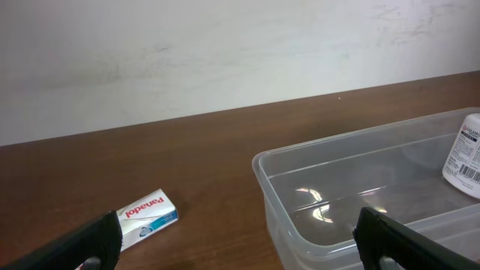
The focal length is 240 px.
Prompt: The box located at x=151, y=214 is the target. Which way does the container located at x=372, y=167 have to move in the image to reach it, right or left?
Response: left

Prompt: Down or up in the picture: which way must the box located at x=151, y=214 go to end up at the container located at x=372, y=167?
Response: up

